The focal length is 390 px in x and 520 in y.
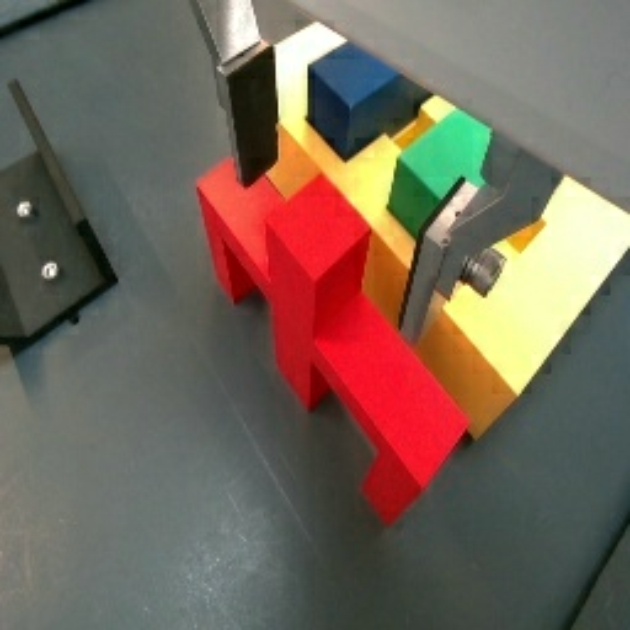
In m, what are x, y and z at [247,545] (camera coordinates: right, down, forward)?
(-0.031, 0.088, 0.194)

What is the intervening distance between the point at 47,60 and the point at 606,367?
18.91 inches

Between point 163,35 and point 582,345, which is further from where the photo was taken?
point 163,35

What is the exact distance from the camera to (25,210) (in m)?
0.260

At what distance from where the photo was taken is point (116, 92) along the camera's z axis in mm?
331

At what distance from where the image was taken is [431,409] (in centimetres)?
15.4

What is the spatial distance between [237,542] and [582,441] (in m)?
0.198

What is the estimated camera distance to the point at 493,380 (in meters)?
0.179

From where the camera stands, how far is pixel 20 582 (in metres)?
0.185

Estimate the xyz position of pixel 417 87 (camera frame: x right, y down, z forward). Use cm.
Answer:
(6.8, -10.6, 23.7)

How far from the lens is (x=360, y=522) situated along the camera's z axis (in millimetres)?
199

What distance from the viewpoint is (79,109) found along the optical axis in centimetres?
32.1

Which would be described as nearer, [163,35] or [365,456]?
[365,456]

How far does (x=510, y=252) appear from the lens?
0.728ft

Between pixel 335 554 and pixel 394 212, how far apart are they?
13.8 centimetres

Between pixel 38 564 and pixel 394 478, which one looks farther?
pixel 38 564

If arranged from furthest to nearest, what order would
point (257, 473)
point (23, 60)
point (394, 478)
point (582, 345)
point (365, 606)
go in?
point (23, 60) > point (582, 345) > point (257, 473) > point (365, 606) > point (394, 478)

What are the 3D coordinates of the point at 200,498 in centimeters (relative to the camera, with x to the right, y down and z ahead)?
(-5.7, 7.3, 20.2)

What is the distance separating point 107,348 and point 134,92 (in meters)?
0.189

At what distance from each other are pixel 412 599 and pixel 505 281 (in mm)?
128

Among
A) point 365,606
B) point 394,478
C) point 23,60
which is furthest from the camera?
point 23,60

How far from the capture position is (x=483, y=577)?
7.51 inches

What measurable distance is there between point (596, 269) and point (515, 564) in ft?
0.401
